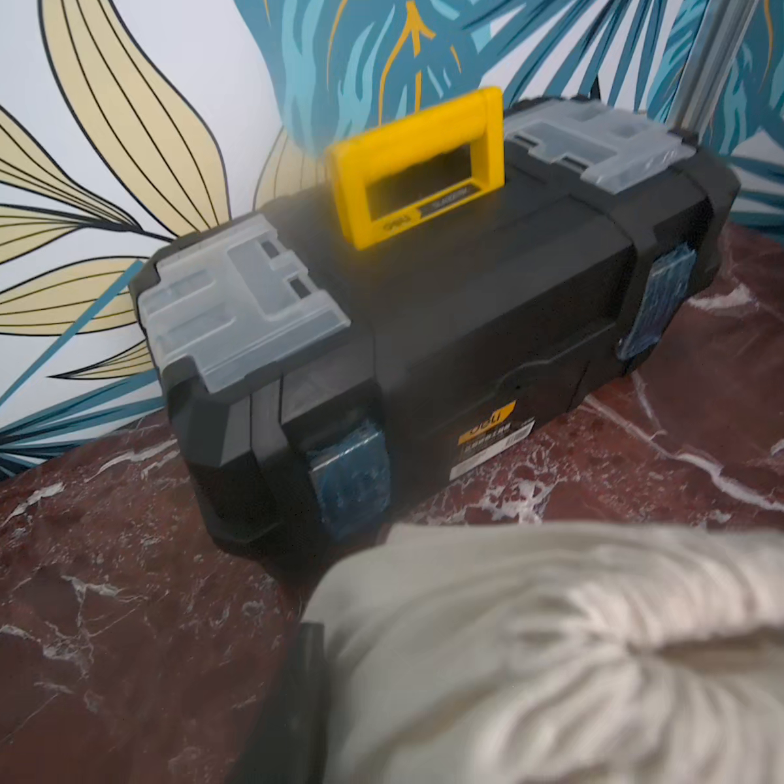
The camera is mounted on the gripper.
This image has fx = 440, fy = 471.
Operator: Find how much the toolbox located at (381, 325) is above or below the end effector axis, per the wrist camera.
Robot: up: 1.1 cm
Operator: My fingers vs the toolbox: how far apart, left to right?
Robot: right: 1.8 cm
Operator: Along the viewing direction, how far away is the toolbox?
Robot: around 23.6 cm
